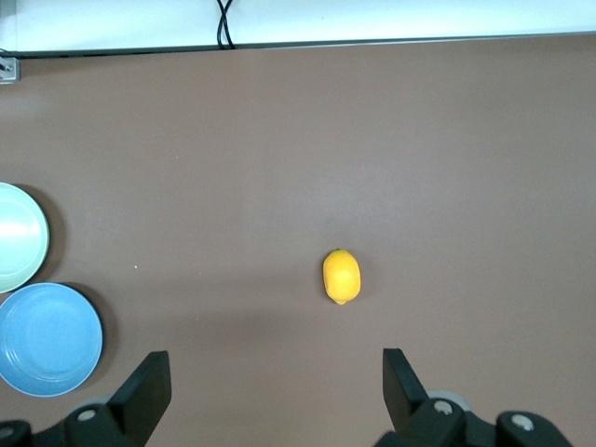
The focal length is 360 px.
From where the camera stands, is the spot at pixel x=171, y=142 or the spot at pixel x=399, y=413 closer? Answer in a sentence.
Answer: When the spot at pixel x=171, y=142 and the spot at pixel x=399, y=413 are compared by distance to the camera, the closer is the spot at pixel x=399, y=413.
Report the depth value at the spot at pixel x=222, y=25. Answer in a sentence.
Answer: From the lens, the spot at pixel x=222, y=25 is about 0.652 meters away.
Along the viewing direction, how far away is the spot at pixel x=315, y=110? Answer in a sentence.
Answer: The spot at pixel x=315, y=110 appears at a camera distance of 0.646 meters.
